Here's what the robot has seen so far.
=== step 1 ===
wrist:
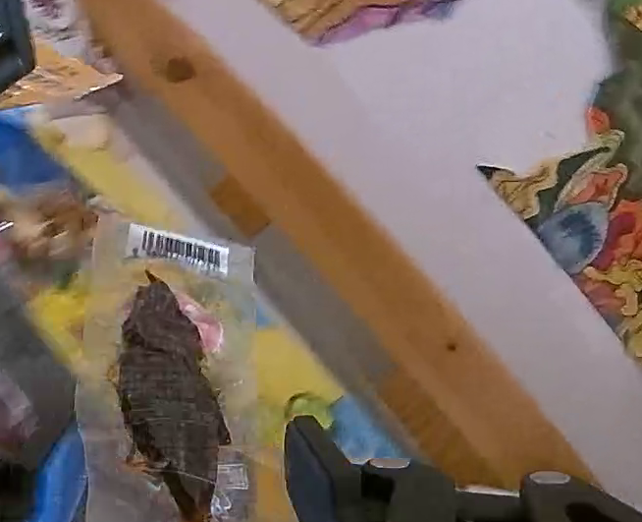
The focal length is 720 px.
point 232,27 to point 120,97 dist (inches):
5.0
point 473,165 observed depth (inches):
23.0
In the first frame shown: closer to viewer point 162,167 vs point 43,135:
point 43,135
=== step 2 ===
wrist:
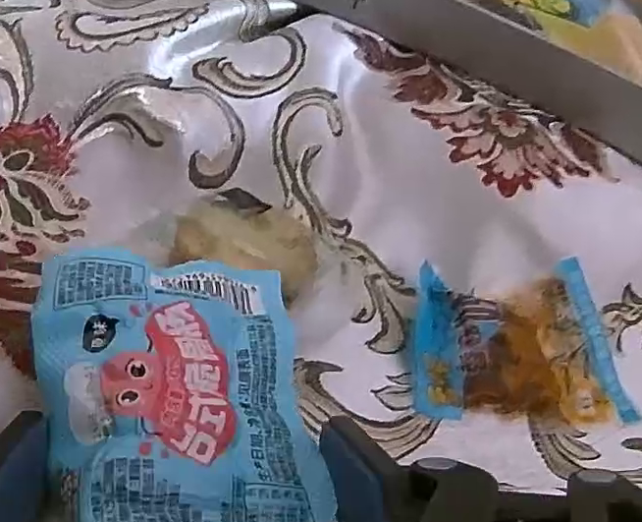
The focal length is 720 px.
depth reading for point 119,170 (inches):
11.0
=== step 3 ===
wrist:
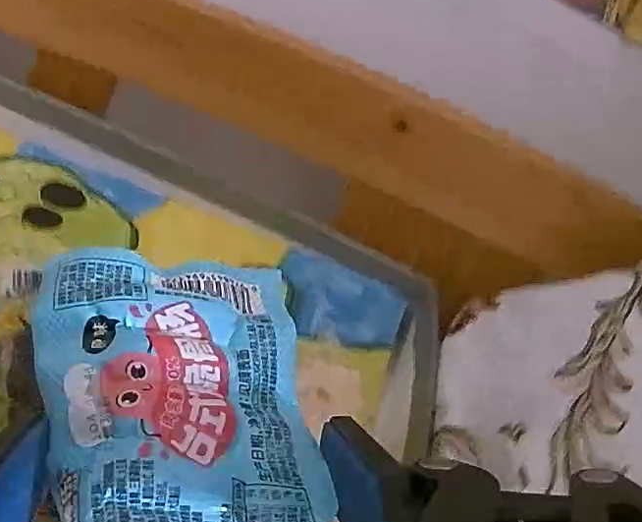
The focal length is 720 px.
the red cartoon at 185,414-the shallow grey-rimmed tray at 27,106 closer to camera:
red cartoon
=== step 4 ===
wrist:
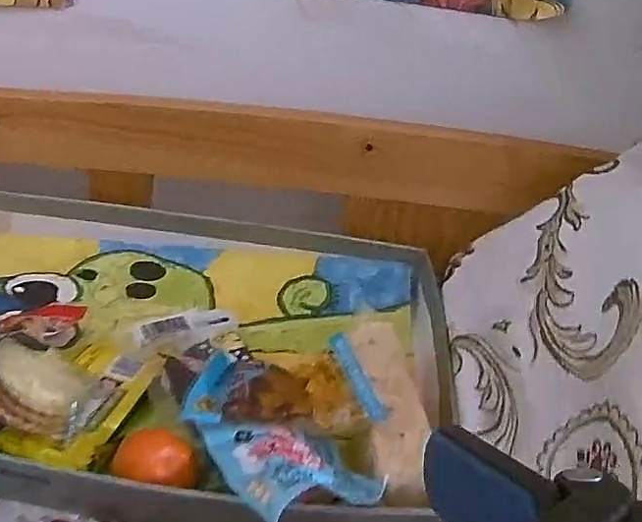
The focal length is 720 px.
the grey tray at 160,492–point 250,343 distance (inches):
6.3
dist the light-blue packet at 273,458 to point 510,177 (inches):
12.1
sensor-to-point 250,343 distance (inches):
17.2
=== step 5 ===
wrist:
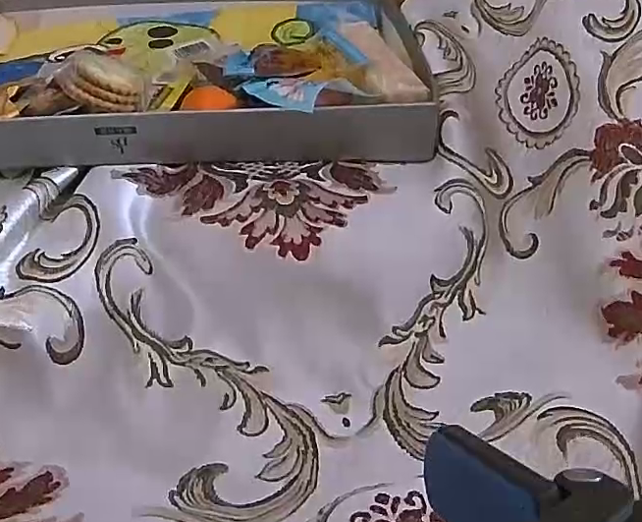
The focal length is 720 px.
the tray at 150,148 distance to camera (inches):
16.1
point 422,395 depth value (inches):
12.4
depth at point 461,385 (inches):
12.5
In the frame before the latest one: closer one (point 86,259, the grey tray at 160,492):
grey tray at 160,492
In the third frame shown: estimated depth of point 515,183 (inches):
15.0
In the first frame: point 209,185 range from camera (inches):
21.1
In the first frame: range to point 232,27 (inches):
23.7
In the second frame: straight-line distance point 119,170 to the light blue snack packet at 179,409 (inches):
6.5
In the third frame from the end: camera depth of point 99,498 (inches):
4.8
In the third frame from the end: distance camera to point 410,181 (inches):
15.2
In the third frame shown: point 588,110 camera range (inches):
17.1
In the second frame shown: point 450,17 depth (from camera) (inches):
13.5
